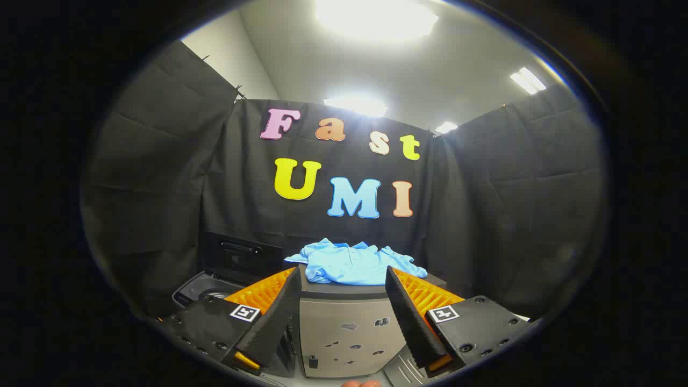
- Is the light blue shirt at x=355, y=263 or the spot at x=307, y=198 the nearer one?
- the light blue shirt at x=355, y=263
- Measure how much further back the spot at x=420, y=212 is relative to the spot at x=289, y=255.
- 19.0 centimetres
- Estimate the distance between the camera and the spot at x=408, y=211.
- 122.4 centimetres
